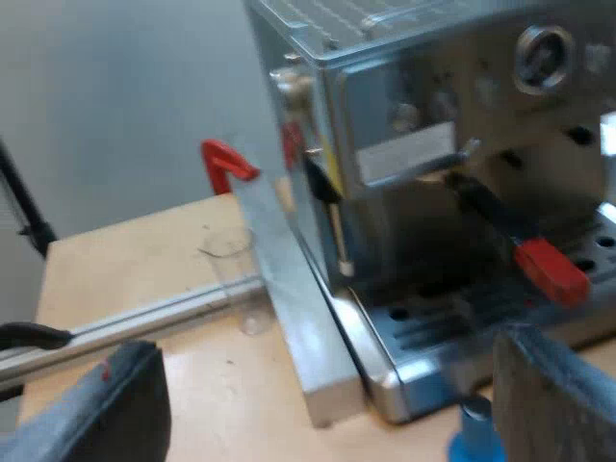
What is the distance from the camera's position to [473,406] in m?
0.44

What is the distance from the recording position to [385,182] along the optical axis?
0.41 metres

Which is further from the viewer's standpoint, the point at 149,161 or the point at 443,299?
the point at 149,161

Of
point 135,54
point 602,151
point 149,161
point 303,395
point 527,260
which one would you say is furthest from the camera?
point 149,161

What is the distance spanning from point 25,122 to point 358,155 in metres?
1.01

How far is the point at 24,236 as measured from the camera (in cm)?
107.4

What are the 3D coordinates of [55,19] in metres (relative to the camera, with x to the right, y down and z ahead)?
(-0.484, -0.421, 1.094)

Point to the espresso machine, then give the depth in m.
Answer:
(433, 144), 0.400 m

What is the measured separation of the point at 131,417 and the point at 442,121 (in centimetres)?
33.4

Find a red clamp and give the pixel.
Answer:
(226, 166)

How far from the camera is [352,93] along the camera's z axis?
1.187ft

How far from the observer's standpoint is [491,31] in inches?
14.54

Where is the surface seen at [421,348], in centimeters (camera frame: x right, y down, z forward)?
(9.2, 9.0, 51.2)

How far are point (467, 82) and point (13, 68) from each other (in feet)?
3.35

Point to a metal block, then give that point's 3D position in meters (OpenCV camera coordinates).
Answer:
[298,308], at (-0.017, 0.063, 0.587)

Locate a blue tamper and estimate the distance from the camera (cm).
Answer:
(476, 438), 44.3 cm

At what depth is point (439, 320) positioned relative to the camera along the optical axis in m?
0.54

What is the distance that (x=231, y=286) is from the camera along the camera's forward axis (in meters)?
0.60

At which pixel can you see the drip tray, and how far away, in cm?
(423, 327), 53.0 cm

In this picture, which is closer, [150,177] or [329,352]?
[329,352]

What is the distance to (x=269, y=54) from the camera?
48.3 cm

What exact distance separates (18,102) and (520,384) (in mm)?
1251

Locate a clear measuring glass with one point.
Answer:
(231, 279)
